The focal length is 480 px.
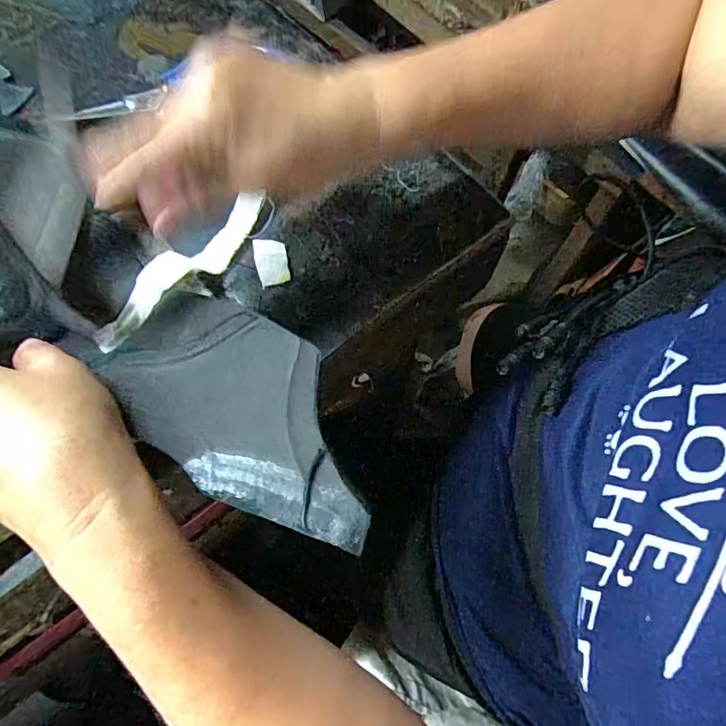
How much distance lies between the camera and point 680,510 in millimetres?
198

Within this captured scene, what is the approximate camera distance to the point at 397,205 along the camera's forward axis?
13.08 inches

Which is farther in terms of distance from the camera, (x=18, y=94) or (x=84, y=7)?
(x=84, y=7)

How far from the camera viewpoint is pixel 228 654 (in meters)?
0.177

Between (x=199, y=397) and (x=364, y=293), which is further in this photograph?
(x=364, y=293)

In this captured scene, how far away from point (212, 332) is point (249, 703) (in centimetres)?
16.0

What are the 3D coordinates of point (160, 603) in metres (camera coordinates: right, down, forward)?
(-0.074, 0.088, 0.172)

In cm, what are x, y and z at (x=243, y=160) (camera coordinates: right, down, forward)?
(-5.7, -9.6, 23.4)

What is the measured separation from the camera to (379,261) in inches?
12.58

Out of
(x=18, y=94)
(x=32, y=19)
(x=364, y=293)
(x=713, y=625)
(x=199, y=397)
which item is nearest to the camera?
(x=713, y=625)

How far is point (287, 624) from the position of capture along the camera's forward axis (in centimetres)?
21.4

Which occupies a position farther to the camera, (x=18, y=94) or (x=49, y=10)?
(x=49, y=10)

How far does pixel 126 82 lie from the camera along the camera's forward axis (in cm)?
39.4

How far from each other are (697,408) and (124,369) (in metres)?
0.267

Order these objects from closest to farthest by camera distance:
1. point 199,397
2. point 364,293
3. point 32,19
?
1. point 199,397
2. point 364,293
3. point 32,19

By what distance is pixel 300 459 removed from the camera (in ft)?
0.645

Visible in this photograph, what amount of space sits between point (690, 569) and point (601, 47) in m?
0.261

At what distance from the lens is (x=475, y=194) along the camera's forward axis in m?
0.339

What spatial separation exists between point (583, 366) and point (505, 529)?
124 millimetres

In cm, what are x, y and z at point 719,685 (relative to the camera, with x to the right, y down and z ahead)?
(11.1, 10.1, 14.6)

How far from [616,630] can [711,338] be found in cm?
14.0

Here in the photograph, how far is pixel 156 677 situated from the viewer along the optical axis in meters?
0.174
